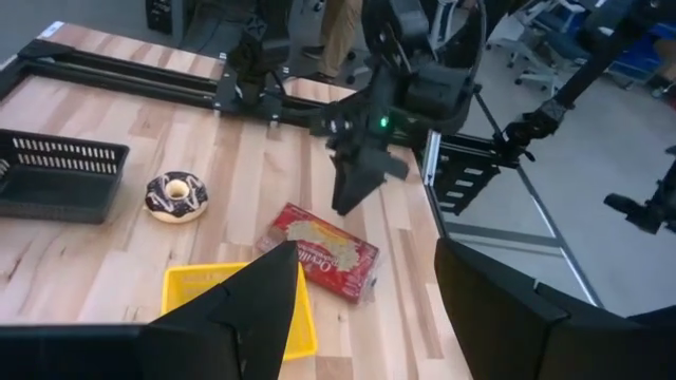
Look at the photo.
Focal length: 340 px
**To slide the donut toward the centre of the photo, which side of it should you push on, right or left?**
left

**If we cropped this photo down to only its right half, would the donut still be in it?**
no

